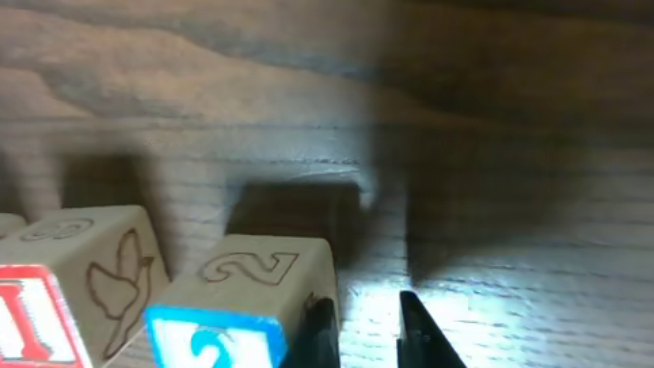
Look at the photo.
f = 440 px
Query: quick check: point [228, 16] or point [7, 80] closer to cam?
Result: point [228, 16]
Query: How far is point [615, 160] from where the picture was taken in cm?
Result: 8.1
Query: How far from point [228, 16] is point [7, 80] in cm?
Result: 6.7
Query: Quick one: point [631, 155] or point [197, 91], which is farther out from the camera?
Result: point [197, 91]
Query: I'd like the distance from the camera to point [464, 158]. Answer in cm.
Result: 9.0
